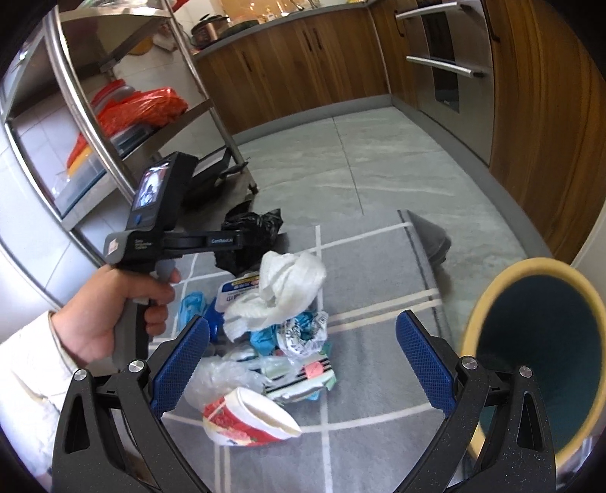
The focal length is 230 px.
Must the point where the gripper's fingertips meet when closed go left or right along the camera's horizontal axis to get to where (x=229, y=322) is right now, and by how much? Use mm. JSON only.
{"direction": "left", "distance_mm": 74}

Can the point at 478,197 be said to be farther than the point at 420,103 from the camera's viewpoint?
No

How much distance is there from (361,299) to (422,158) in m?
0.80

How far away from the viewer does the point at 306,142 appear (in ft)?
3.96

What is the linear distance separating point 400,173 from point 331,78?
914 millimetres

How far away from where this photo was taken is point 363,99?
1.28 m

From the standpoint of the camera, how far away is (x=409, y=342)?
92 mm

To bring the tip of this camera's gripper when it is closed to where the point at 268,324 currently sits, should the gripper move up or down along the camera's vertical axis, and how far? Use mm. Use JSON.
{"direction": "down", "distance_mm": 27}

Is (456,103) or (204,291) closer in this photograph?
(204,291)

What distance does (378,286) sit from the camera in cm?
27.6

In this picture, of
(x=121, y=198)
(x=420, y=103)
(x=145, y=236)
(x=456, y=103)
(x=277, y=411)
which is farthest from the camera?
(x=420, y=103)

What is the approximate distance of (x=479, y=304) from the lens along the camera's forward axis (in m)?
0.18

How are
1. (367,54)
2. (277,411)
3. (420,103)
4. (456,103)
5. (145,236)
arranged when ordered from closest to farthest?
(145,236), (277,411), (456,103), (420,103), (367,54)

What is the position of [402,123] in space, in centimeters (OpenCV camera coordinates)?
(54.4, -70.0, 106.9)

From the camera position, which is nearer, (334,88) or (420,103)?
(420,103)

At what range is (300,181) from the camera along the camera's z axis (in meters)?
0.94

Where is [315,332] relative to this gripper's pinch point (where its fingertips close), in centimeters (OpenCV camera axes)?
(0.9, 3.6, 7.0)

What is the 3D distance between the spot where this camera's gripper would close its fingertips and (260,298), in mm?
105

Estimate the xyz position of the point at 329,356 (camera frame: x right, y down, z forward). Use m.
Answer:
(0.029, 0.116, 0.239)

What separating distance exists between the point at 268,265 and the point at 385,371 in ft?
0.53

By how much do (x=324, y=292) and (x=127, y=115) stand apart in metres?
0.54

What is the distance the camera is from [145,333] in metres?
0.18

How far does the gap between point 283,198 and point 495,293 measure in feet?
2.62

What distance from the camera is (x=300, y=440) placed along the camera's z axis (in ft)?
0.59

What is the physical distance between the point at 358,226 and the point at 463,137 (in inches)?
25.88

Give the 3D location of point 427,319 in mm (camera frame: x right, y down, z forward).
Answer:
(137, 77, 226)

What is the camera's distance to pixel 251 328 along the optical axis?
208 millimetres
